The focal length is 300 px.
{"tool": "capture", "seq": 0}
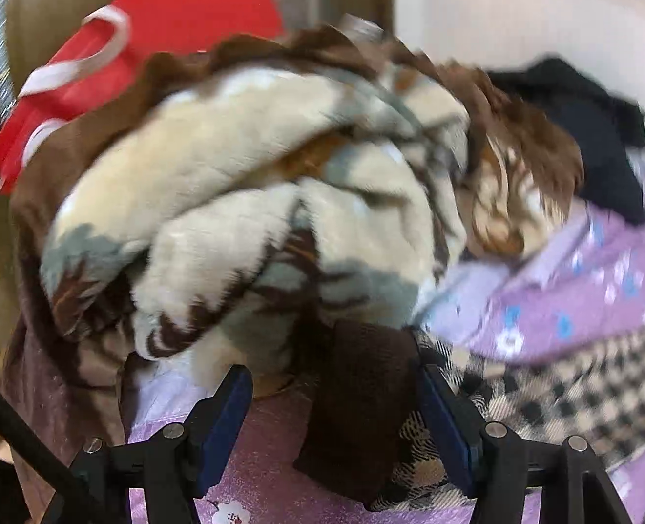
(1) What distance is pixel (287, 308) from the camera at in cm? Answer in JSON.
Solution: {"estimate_cm": 13.2}
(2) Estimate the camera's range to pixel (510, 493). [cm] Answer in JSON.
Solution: {"estimate_cm": 4.1}
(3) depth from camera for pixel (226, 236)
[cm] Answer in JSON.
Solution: {"estimate_cm": 11.7}
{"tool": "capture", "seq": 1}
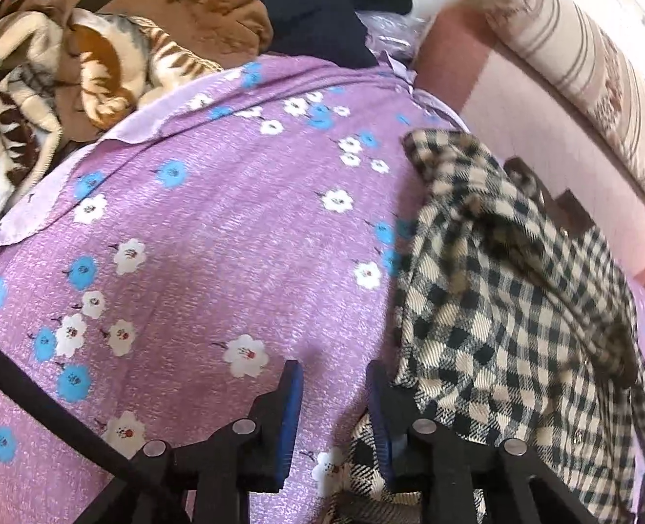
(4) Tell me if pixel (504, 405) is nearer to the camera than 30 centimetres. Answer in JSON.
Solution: {"estimate": true}
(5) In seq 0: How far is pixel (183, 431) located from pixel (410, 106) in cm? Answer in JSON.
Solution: {"estimate_cm": 21.5}
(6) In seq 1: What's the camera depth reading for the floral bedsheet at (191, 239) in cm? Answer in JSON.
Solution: {"estimate_cm": 17.4}
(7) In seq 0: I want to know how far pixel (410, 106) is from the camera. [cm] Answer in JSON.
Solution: {"estimate_cm": 18.1}
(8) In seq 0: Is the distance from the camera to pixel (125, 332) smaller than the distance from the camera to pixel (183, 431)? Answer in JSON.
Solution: {"estimate": false}
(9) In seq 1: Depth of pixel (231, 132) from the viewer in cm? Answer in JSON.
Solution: {"estimate_cm": 22.9}
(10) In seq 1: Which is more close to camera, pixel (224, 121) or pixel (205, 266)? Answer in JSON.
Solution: {"estimate": "pixel (205, 266)"}
